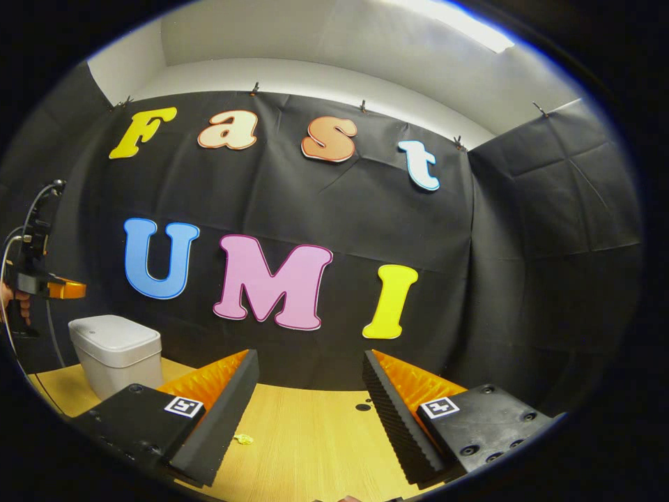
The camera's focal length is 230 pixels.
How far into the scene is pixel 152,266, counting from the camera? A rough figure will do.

approx. 57 centimeters

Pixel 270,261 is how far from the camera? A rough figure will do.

approx. 67 centimeters

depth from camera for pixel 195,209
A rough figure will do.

approx. 63 centimeters

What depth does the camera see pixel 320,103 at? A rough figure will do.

approx. 79 centimeters

